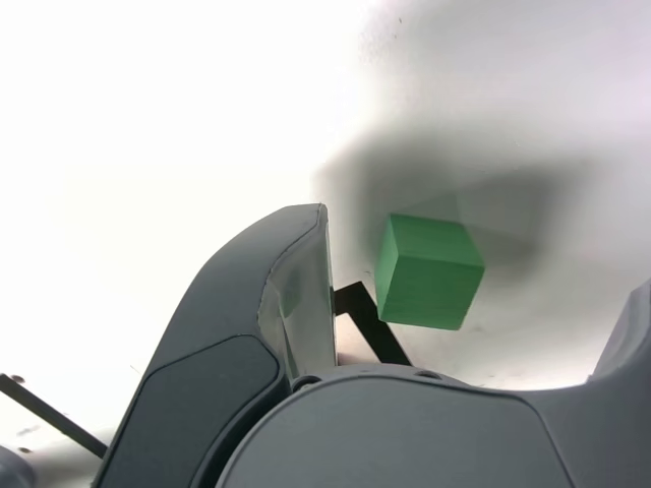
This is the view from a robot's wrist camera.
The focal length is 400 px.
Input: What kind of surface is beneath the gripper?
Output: A flat, whitish surface
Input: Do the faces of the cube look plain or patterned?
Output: The cube's faces look plain, with no pattern on them.
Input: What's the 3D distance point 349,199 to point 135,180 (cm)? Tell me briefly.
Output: Somewhere around 11 cm.
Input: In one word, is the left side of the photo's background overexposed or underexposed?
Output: Overexposed
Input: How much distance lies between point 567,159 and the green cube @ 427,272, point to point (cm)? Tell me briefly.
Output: Straight line: 9 cm.
